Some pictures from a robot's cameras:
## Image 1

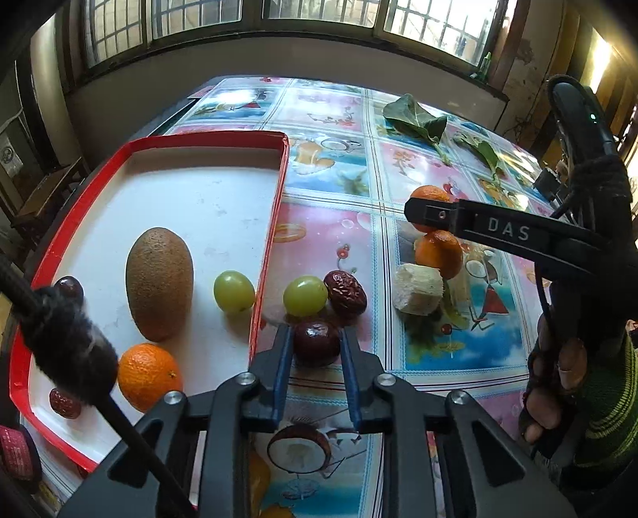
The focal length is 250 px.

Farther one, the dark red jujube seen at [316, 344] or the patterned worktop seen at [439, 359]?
patterned worktop

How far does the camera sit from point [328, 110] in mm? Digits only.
318

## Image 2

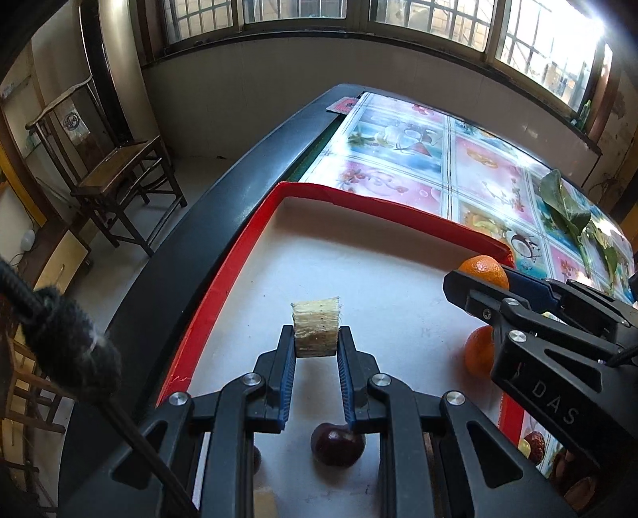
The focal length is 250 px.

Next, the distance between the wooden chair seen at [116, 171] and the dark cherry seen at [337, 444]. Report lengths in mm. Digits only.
1170

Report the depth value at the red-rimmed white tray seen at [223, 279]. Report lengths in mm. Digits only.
140

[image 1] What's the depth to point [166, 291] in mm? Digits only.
103

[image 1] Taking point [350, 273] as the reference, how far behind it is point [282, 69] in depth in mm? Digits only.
669

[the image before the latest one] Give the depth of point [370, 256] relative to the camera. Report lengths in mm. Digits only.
174

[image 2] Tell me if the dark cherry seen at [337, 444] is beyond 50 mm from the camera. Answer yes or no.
Yes

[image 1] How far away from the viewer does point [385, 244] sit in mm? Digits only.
182

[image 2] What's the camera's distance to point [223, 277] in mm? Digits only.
139

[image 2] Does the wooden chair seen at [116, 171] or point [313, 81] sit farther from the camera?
point [313, 81]

